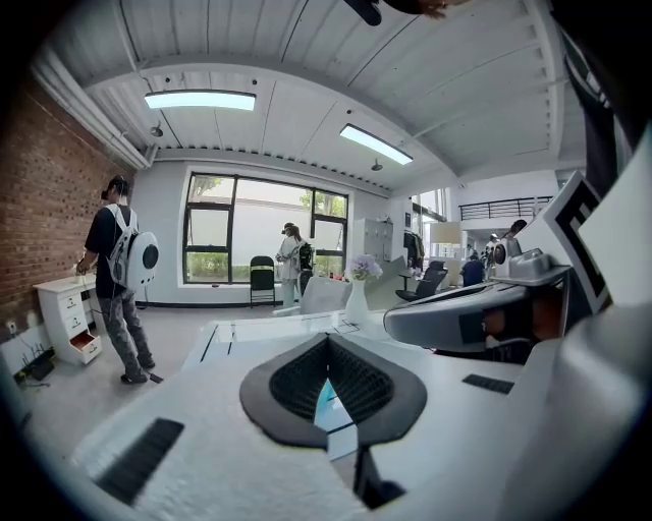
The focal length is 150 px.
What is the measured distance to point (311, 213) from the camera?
338.9 centimetres

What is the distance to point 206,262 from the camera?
2.523 metres

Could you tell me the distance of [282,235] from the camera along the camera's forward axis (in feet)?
10.364

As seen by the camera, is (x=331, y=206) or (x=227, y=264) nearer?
(x=227, y=264)

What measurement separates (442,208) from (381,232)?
3.993 meters

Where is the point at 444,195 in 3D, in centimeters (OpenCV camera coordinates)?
(470.9, -242.2, 500.8)

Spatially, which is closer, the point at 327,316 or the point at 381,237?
the point at 327,316

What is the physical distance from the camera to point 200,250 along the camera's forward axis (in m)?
2.454

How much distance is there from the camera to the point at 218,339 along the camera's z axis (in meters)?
0.443

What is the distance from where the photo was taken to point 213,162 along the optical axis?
2180 millimetres

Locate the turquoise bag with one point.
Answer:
[326,402]

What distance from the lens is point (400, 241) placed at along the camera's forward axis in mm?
3687

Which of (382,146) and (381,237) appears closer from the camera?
(382,146)

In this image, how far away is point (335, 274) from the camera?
378.1 centimetres

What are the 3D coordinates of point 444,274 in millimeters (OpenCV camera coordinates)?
(1963, 293, 2179)

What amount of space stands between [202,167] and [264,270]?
2272 mm

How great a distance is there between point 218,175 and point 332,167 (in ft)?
7.728

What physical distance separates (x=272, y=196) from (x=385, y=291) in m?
3.030
